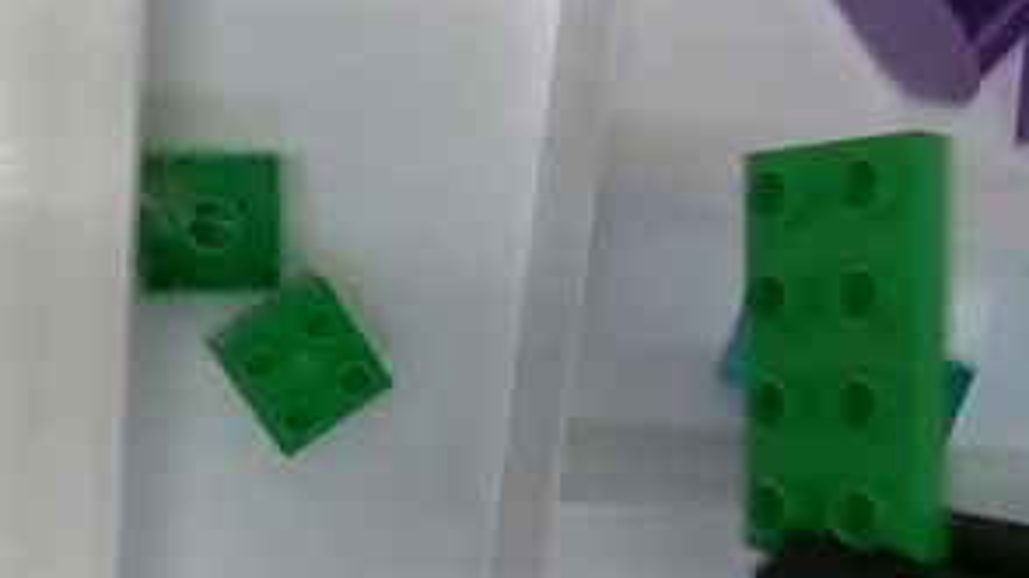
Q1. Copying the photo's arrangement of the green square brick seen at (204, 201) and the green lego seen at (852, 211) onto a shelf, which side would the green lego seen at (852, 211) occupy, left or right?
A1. right

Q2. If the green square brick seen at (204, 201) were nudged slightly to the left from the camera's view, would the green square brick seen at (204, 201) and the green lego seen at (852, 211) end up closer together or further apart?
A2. further apart

